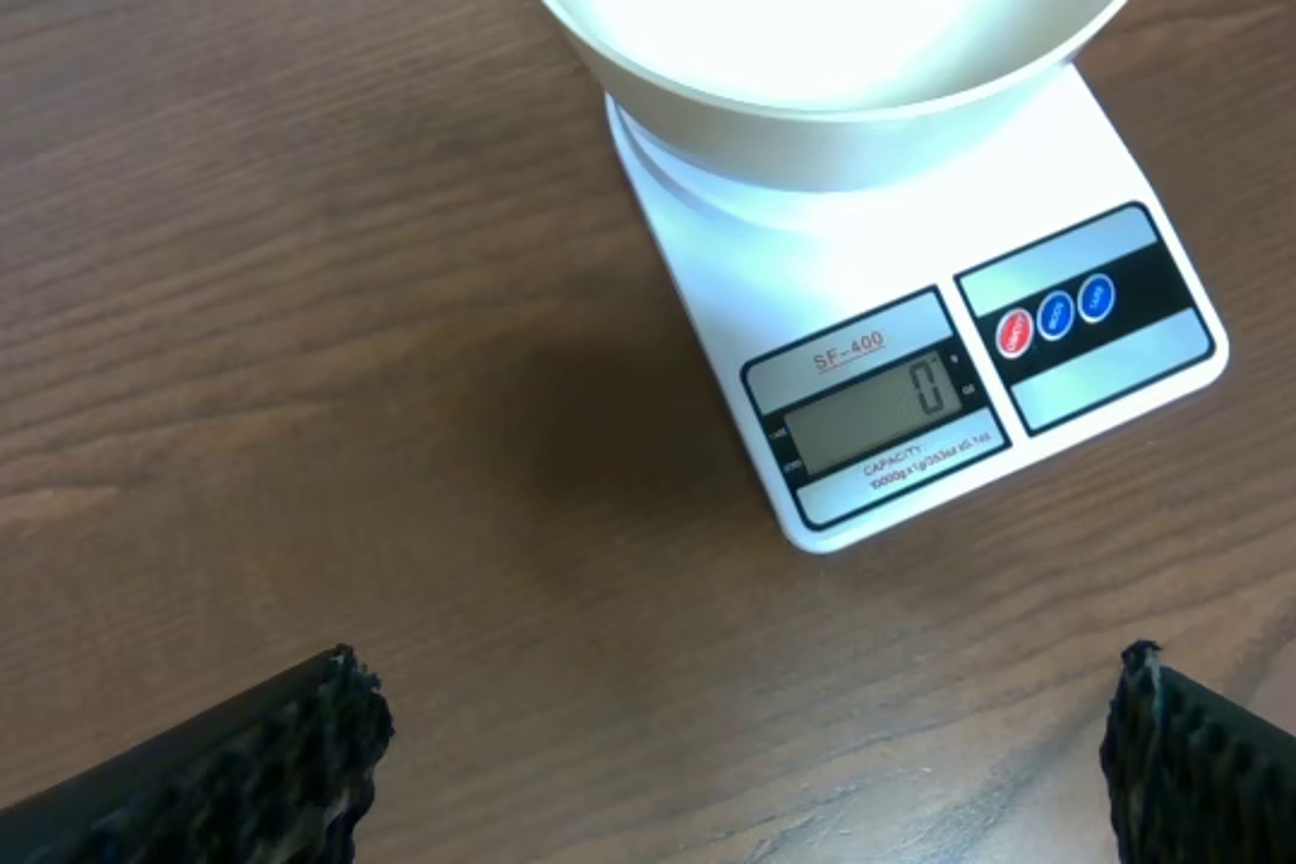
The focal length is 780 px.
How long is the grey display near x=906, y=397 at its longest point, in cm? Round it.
5 cm
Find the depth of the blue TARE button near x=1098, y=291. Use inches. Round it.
10 in
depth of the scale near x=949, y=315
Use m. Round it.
0.24 m
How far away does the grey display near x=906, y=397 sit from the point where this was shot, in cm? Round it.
24 cm
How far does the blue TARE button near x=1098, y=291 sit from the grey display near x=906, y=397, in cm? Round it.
7 cm
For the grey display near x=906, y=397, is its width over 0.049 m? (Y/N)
N
